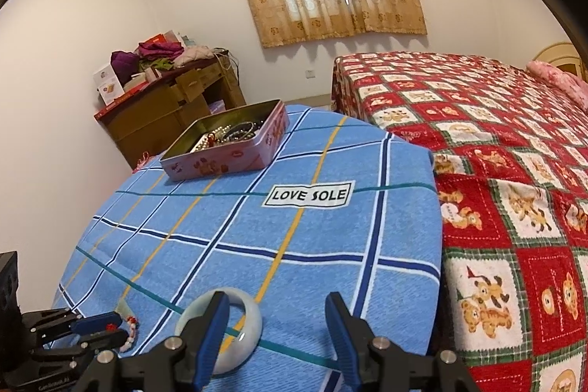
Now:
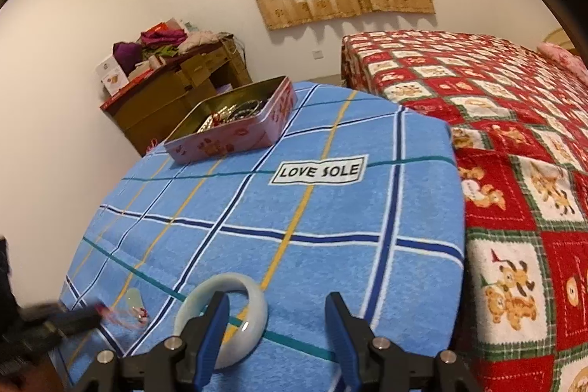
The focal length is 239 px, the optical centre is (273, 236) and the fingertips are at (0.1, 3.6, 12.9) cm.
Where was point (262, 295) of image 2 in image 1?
[257, 308]
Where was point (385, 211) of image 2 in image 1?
[369, 234]
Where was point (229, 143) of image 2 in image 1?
[224, 164]
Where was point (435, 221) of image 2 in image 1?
[414, 243]
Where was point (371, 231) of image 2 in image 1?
[356, 252]
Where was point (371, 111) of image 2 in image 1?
[360, 138]
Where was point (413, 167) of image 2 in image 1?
[396, 193]
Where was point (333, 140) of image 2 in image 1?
[323, 166]
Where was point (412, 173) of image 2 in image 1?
[395, 199]
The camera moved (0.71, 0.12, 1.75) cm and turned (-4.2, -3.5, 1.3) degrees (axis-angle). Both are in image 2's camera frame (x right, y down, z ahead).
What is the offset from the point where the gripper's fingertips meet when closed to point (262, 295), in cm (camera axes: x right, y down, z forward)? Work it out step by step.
Match in image 1: (257, 308)
Lens distortion: small
With the camera's turn undone = (257, 308) rotated by (4.2, 3.5, -1.3) degrees = (273, 289)
Disparity in x = 273 − 262 = 11 px
Pixels from centre = 273 − 273 = 0 px
Depth = (focal length × move right − pixels from centre × move ahead) ÷ disparity = (239 × 0.71 − 0 × 1.75) ÷ 11 = (169.69 − 0) ÷ 11 = 169.69 ÷ 11 = 15.4 cm
Right of the camera = (x − centre x) × depth ÷ focal length = (262 − 273) × 15.4 ÷ 239 = -0.7 cm
Down from the camera = (y − centre y) × depth ÷ focal length = (295 − 236) × 15.4 ÷ 239 = 3.8 cm
From the fingertips = (right, down, depth) − fingertips = (-0.7, 3.8, 15.4) − (0.1, 3.6, 12.9) = (-0.8, 0.2, 2.5) cm
Between the fingers? no
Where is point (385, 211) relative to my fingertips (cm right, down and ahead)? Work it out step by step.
Match in image 1: (369, 234)
Lens distortion: small
With the camera's turn undone = (369, 234) rotated by (4.2, 3.5, -1.3) degrees = (387, 214)
Disparity in y = 214 − 211 = 3 px, too small to triangulate
Depth ≈ 15.4 cm
Right of the camera ≈ 7.9 cm
Down from the camera ≈ -1.8 cm
From the fingertips = (right, down, depth) − fingertips = (7.9, -1.8, 15.4) − (0.1, 3.6, 12.9) = (7.8, -5.4, 2.5) cm
Between the fingers? no
